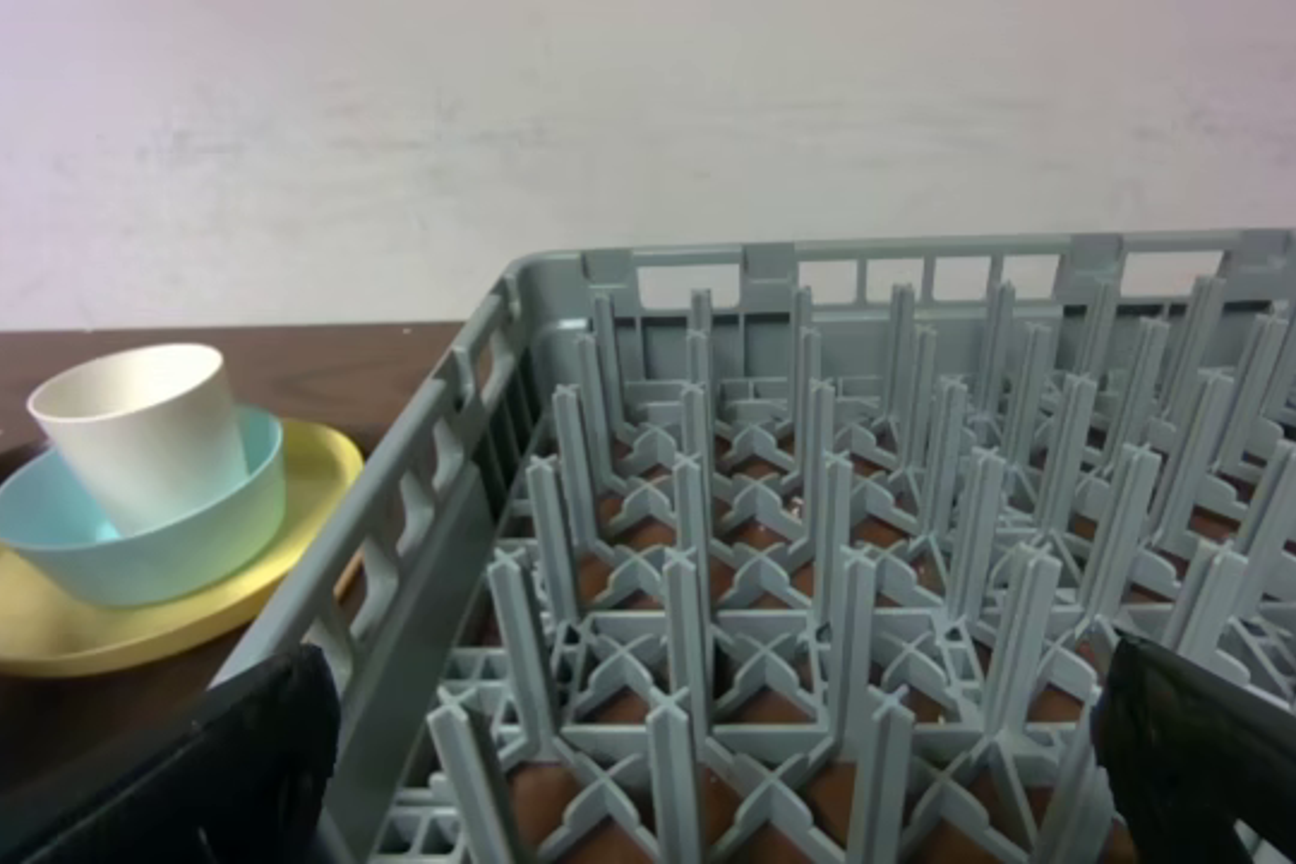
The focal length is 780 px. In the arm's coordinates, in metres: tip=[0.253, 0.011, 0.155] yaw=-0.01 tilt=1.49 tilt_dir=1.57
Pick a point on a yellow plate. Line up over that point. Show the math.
Yellow plate: at (20, 625)
Spot straight below the gripper: below the image
Offset right in the image ≈ -0.310 m
Offset up in the image ≈ 0.184 m
Image right, in the arm's axes = (cos(yaw), sin(yaw)) = (cos(-0.01), sin(-0.01)) = (1.000, -0.010)
Image up, in the arm's axes = (-sin(yaw), cos(yaw)) = (0.010, 1.000)
Move = offset right × image right + offset up × image up = -0.310 × (1.000, -0.010) + 0.184 × (0.010, 1.000) = (-0.308, 0.187) m
Goal = tip + move = (0.253, 0.011) + (-0.308, 0.187) = (-0.055, 0.198) m
Length of the move = √((-0.308)² + 0.187²) = 0.360 m
Lined up to begin with (within 0.02 m)? 0.360 ≥ 0.02, so no
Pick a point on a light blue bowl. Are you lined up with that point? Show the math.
Light blue bowl: at (142, 567)
Spot straight below the gripper: below the image
Offset right in the image ≈ -0.251 m
Offset up in the image ≈ 0.193 m
Image right, in the arm's axes = (cos(yaw), sin(yaw)) = (cos(-0.01), sin(-0.01)) = (1.000, -0.010)
Image up, in the arm's axes = (-sin(yaw), cos(yaw)) = (0.010, 1.000)
Move = offset right × image right + offset up × image up = -0.251 × (1.000, -0.010) + 0.193 × (0.010, 1.000) = (-0.249, 0.196) m
Goal = tip + move = (0.253, 0.011) + (-0.249, 0.196) = (0.004, 0.207) m
Length of the move = √((-0.249)² + 0.196²) = 0.317 m
Lined up (within 0.02 m)? 0.317 ≥ 0.02, so no
